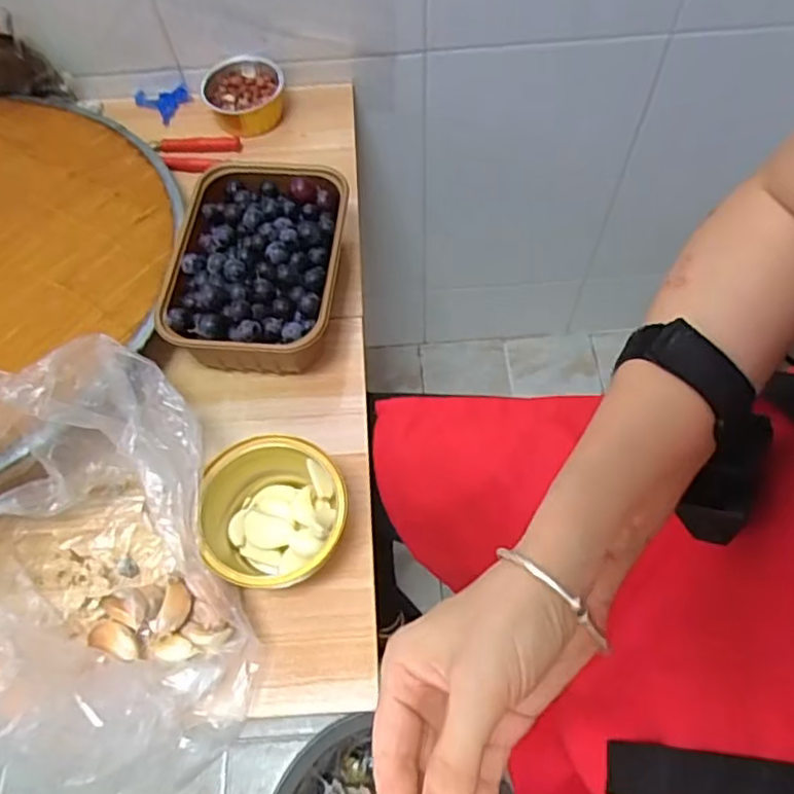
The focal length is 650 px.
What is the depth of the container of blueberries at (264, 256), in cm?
52.3
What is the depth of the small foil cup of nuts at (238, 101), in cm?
63.1
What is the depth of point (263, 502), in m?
0.411
